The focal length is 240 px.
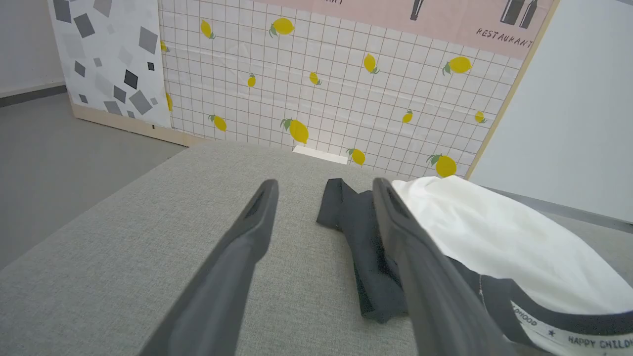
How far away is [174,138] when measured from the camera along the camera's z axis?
107.9cm

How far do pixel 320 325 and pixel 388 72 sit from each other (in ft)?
2.62

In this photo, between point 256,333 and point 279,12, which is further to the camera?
point 279,12

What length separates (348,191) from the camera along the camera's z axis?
1.084 feet

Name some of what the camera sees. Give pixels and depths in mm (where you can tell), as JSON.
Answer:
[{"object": "bunched sleeve", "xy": [361, 232], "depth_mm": 253}, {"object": "lettered neckband", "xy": [567, 334]}]

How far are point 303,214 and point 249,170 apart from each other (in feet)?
0.42

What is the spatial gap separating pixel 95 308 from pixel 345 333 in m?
0.20

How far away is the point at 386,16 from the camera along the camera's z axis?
2.410 ft

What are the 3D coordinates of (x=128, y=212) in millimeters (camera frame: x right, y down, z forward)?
(-214, 52, 270)

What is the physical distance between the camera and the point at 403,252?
0.07 meters

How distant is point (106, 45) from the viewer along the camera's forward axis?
923mm

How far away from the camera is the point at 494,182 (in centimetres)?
107.9

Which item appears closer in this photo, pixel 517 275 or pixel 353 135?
pixel 517 275

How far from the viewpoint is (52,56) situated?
4.078 ft

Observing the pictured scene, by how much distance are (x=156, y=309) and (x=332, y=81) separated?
31.74 inches

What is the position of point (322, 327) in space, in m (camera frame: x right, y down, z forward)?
(0.005, 0.127, 0.189)

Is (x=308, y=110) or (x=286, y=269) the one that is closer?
(x=286, y=269)

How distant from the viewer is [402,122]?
2.861 feet
